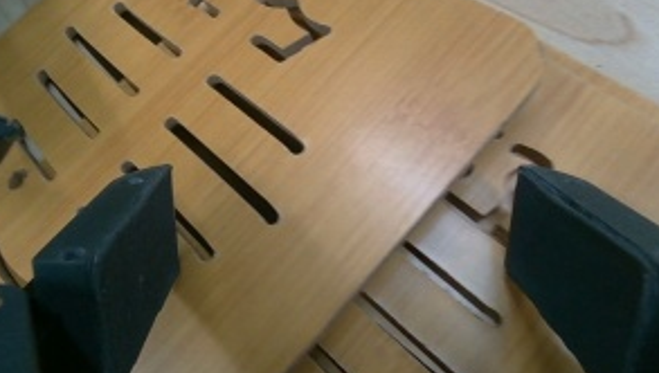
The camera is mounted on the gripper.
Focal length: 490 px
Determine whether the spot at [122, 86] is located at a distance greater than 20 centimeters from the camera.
no
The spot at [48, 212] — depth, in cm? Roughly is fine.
approx. 12 centimeters
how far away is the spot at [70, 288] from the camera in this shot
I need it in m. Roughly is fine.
approx. 0.06 meters
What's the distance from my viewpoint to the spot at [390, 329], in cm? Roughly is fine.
approx. 11 centimeters
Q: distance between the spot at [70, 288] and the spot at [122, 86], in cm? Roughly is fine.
approx. 9 centimeters
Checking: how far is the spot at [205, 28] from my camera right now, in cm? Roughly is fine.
approx. 13 centimeters
